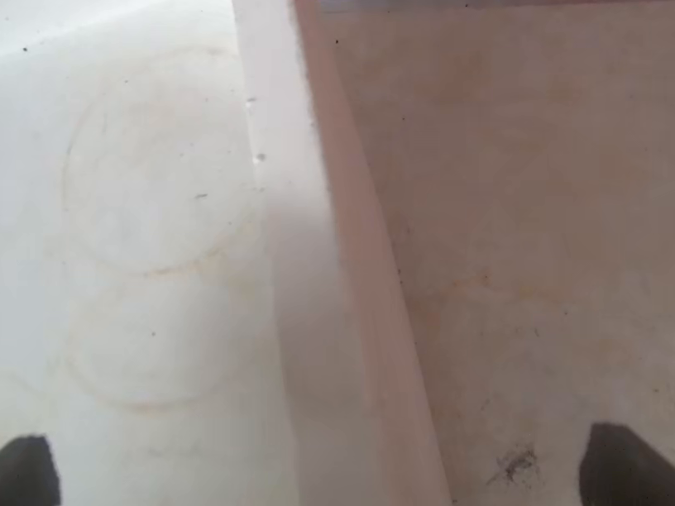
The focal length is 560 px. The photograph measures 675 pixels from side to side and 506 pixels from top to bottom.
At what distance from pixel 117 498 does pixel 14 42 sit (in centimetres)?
14.1

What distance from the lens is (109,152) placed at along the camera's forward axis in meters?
0.163

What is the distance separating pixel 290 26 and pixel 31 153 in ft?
0.328

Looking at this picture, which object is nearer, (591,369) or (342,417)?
(342,417)

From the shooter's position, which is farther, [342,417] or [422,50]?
[422,50]

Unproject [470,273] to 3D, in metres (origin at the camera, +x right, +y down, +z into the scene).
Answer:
(0.089, 0.010, 0.387)

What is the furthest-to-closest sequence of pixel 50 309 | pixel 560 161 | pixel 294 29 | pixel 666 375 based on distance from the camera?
pixel 560 161
pixel 666 375
pixel 50 309
pixel 294 29

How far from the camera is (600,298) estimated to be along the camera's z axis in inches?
14.51

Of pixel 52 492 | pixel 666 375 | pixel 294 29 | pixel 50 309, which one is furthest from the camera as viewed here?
pixel 666 375

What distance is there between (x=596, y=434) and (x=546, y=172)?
0.325 meters

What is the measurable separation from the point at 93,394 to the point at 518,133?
13.75 inches

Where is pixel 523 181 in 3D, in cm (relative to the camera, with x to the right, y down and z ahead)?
(13.1, -5.0, 39.9)

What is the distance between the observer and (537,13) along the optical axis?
0.437m

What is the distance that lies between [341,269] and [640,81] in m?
0.388

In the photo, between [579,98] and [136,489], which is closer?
[136,489]

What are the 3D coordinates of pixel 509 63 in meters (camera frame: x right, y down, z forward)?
(0.134, -0.141, 0.429)

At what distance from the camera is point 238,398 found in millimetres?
136

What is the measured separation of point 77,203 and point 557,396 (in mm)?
301

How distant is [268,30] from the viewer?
126mm

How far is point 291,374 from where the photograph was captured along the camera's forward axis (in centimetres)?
10.8

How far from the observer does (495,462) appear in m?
0.355

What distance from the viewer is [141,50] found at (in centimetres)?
16.9

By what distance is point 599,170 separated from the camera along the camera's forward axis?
1.285 ft
